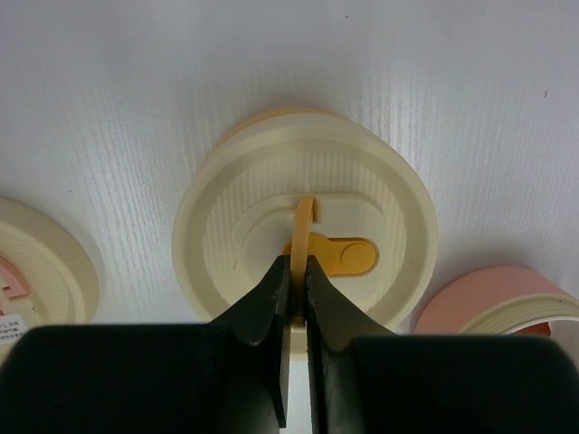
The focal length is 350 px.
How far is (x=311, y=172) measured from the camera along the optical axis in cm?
14.0

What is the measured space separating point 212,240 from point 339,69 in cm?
11.1

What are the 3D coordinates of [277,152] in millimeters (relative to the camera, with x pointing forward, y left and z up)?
(138, 7, 25)

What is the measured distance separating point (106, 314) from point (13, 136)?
0.392 feet

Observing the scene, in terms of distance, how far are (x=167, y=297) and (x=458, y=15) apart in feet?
0.78

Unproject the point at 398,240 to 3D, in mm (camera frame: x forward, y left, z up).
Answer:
(151, -44, -10)

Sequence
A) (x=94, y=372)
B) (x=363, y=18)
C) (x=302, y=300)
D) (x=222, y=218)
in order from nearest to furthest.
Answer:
(x=94, y=372), (x=302, y=300), (x=222, y=218), (x=363, y=18)

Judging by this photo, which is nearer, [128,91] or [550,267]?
[128,91]

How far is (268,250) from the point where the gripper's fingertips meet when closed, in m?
0.01

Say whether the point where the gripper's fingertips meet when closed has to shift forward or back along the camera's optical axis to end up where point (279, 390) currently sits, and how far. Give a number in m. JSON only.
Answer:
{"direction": "back", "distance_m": 0.092}

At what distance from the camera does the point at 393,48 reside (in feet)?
0.60

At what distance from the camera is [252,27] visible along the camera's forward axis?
0.17m

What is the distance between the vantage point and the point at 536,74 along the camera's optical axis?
19.8cm

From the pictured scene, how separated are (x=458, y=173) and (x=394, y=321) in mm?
109

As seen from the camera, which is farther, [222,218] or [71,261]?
[71,261]

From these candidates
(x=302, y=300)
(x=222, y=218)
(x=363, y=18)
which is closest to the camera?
(x=302, y=300)

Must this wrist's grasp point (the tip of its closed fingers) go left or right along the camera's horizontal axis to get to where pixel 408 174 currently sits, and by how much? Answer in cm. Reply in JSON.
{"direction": "right", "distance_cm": 4.4}

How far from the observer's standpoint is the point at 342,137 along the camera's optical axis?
134 mm

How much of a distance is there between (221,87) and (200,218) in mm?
75

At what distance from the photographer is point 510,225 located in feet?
0.78

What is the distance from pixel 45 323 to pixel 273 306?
0.19 m

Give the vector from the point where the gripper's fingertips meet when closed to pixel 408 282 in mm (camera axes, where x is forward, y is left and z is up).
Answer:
(7, -50, -10)

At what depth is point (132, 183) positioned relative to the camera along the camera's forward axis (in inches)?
7.81

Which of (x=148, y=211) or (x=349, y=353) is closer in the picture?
(x=349, y=353)

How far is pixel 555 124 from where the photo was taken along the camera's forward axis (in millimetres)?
212

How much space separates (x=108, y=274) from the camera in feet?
0.72

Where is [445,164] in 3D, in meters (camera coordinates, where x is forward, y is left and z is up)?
(0.215, -0.092, 0.033)
